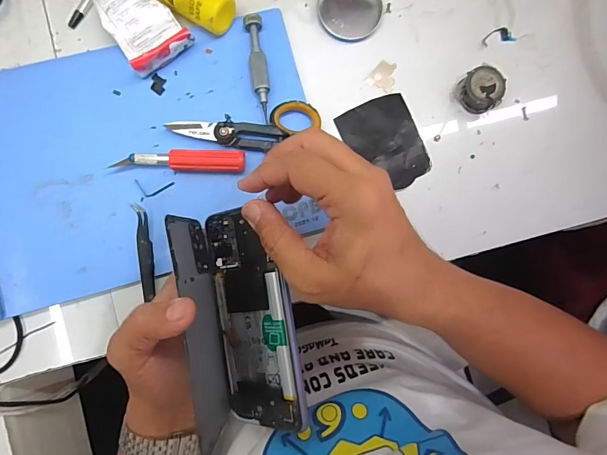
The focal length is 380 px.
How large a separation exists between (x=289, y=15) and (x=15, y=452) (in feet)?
1.582

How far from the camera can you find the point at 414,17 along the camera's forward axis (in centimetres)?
39.5

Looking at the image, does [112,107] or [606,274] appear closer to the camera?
[112,107]

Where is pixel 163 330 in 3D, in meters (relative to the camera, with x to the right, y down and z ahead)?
(-0.084, 0.061, 0.228)

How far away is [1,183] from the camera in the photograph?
34.5 cm

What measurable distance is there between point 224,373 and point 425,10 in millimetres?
404

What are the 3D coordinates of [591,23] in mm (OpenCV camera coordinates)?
(312, -222, 413)

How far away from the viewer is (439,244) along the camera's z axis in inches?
14.86

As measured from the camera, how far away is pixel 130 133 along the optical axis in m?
0.357

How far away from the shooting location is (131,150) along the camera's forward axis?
355 mm

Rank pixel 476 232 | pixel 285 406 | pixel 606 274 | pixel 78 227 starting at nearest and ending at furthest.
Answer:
pixel 285 406, pixel 78 227, pixel 476 232, pixel 606 274

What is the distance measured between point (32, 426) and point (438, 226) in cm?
43.9

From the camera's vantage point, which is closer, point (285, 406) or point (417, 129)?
point (285, 406)

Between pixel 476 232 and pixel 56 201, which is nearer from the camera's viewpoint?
pixel 56 201

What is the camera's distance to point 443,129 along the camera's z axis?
0.387 m

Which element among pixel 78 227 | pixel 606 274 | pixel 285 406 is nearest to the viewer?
pixel 285 406

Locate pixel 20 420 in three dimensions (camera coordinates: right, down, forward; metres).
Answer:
(-0.263, 0.179, 0.355)

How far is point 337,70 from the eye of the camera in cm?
38.6

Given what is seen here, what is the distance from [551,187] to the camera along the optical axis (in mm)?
404

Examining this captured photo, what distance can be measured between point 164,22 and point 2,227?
237mm

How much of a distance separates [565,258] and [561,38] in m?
0.406

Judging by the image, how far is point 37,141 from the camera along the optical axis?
35.1 centimetres

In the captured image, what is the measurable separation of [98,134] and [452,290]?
0.334 meters
